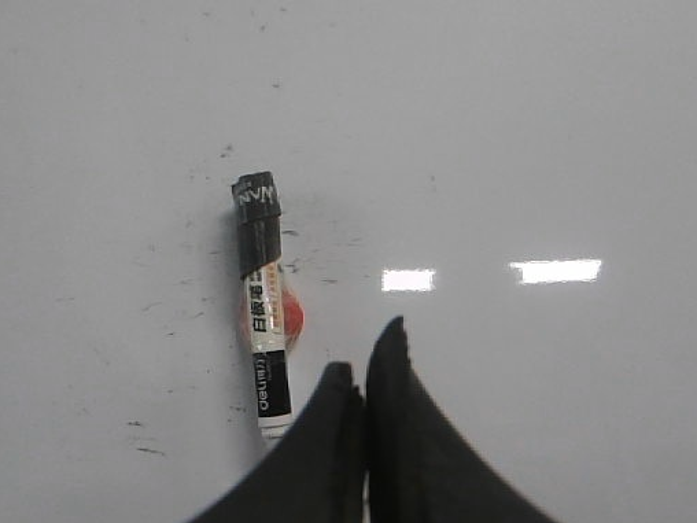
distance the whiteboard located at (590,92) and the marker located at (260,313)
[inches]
7.9 inches
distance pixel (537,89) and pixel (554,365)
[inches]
5.5 inches
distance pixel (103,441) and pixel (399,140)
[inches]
7.9 inches
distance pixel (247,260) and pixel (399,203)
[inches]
3.3 inches
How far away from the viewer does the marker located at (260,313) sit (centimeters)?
30.0 centimeters
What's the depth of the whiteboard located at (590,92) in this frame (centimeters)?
34.2 centimeters
